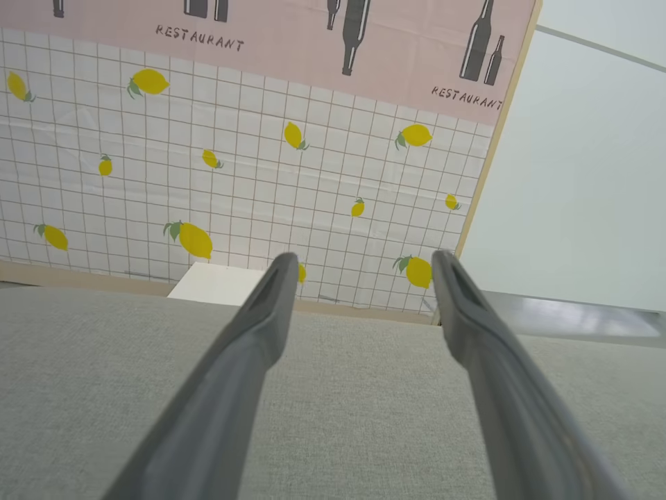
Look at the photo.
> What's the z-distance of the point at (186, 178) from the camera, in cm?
about 80.5 cm
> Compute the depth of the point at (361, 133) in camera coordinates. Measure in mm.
about 774 mm
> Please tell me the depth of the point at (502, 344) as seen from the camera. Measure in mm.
about 73 mm
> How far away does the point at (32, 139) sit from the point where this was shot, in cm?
about 75.9 cm
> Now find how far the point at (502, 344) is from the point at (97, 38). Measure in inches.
about 35.9 in
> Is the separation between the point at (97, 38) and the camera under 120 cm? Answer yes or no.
yes
